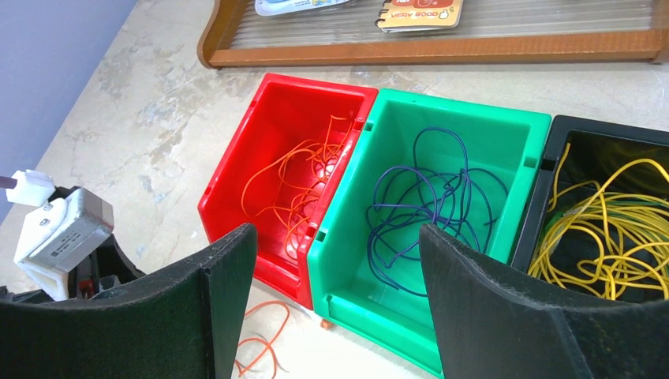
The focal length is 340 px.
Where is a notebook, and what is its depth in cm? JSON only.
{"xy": [407, 15], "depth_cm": 34.5}
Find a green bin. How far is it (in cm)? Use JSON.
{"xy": [375, 309], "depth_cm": 25.3}
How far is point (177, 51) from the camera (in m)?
0.536
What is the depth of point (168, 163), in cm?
45.4
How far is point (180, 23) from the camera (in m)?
0.561
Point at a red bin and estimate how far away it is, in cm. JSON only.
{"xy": [303, 110], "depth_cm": 33.5}
